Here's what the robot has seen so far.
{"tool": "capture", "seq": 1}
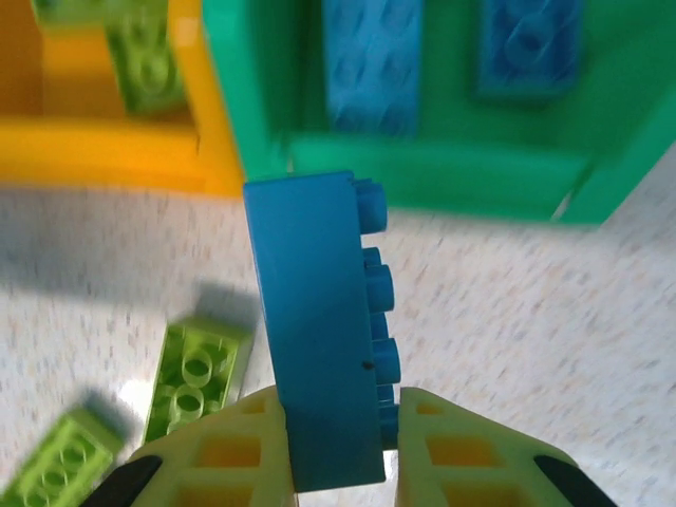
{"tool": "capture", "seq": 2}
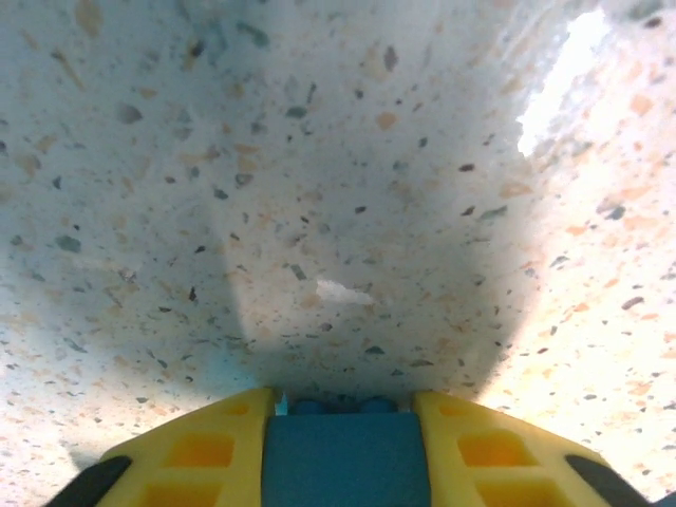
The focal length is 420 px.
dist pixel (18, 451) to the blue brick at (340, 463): 4.1 in
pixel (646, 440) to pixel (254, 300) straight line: 3.9 in
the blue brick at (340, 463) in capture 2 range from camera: 2.9 in
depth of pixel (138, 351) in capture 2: 3.4 in
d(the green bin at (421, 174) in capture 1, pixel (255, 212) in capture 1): 2.9 in
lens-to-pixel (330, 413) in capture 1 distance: 3.2 in
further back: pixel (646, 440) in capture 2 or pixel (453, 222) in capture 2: Pixel (646, 440) in capture 2
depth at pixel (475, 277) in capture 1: 6.8 in
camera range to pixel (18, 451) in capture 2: 4.7 in
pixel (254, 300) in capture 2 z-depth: 2.9 in
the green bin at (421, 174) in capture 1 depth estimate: 5.2 in
